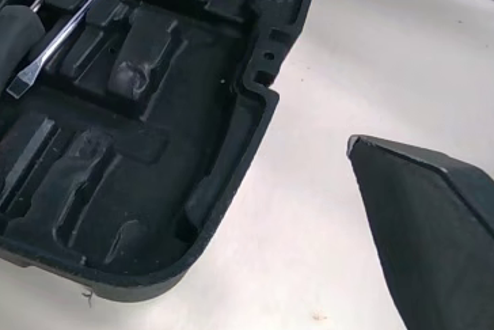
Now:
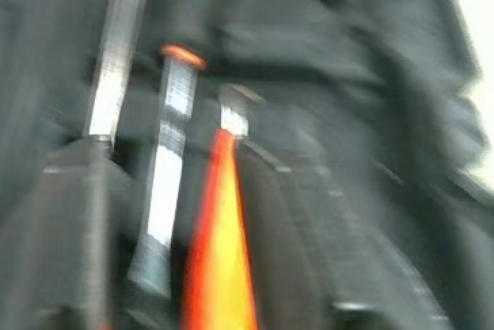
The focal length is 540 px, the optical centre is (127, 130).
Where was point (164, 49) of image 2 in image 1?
out of view
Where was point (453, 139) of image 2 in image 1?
[260, 61]
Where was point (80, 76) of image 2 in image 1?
out of view
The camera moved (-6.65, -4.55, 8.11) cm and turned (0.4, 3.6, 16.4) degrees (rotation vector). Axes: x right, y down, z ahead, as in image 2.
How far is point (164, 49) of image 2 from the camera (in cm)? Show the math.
In image 1: out of view, so can't triangulate
Depth ≈ 19.7 cm
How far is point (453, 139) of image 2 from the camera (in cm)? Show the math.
In image 1: (260, 61)
Lens distortion: small
Corrected for the turn = (260, 61) rotated by (-0.4, -3.6, -16.4) degrees = (201, 36)
Shift in x = 201 − 453 = -252 px
Pixels from centre = 201 − 127 = 74 px
Depth = (focal length × move right − pixels from centre × move ahead) ÷ shift = (540 × (-6.65) − 74 × 8.11) ÷ (-252) = (-3591 − 600.14) ÷ (-252) = -4191.14 ÷ (-252) = 16.6 cm
